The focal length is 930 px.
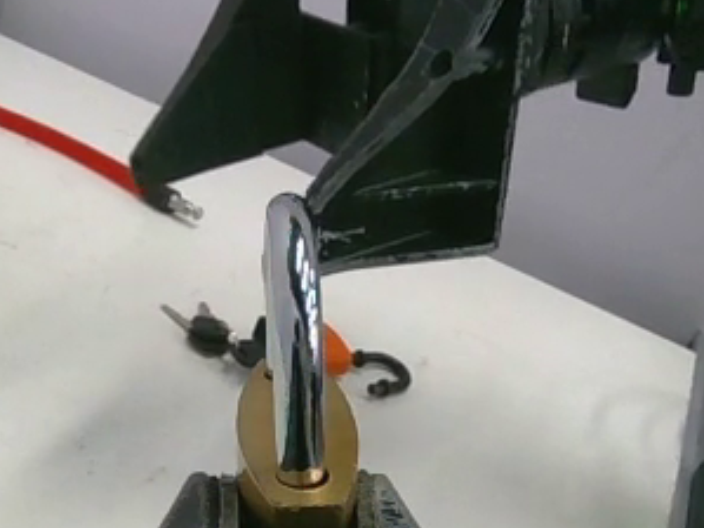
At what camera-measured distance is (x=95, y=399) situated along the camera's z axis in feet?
1.48

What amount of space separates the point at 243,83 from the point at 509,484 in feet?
0.87

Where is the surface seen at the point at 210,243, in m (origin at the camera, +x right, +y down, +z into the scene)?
(-0.096, -0.013, 0.628)

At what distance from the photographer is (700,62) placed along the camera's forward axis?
351mm

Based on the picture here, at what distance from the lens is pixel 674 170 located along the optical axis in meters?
0.73

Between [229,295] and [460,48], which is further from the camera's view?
[229,295]

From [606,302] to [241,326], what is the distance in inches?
14.36

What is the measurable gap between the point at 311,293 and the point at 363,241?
0.18 meters

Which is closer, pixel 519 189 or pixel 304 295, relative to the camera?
pixel 304 295

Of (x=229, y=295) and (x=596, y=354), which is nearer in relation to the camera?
(x=229, y=295)

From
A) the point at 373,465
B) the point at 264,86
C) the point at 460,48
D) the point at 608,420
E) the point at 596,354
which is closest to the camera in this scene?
the point at 460,48

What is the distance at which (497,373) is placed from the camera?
1.950 ft

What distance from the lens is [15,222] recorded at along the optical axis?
0.57m

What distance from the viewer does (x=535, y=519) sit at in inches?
18.74

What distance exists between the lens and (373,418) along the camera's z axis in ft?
1.67

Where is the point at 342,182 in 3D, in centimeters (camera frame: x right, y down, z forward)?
(-0.3, -2.3, 27.8)

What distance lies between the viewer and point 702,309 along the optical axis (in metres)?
0.76

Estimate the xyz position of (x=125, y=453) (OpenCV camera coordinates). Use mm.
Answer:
(-106, 89, 422)

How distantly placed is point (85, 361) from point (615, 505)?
300 mm

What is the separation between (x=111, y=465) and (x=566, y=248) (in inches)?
18.80

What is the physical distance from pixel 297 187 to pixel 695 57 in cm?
43.7

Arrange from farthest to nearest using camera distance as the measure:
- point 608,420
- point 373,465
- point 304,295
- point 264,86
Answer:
1. point 608,420
2. point 373,465
3. point 264,86
4. point 304,295

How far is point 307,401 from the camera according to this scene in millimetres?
113
